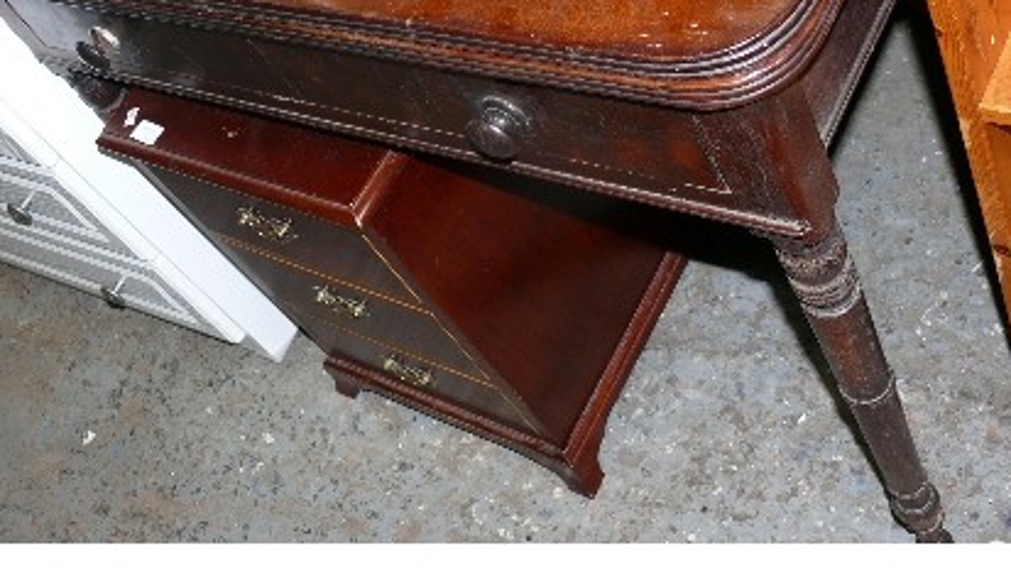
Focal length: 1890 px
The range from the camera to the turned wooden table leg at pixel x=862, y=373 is six feet.
